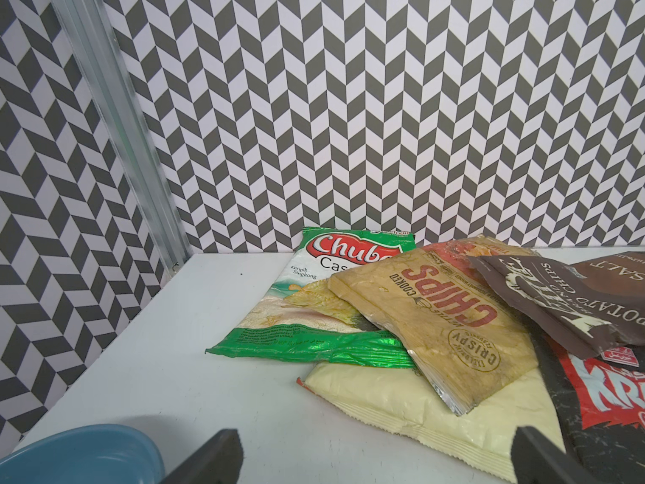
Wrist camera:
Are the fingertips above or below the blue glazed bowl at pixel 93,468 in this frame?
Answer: The fingertips appear above the blue glazed bowl at pixel 93,468 in the frame.
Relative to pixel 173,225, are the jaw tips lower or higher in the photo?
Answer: In the photo, the jaw tips appear lower than pixel 173,225.
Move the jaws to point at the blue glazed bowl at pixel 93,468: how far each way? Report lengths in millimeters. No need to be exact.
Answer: That's 192 millimetres left and 131 millimetres down.
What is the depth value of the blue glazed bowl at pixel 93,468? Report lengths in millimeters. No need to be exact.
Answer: About 209 millimetres.
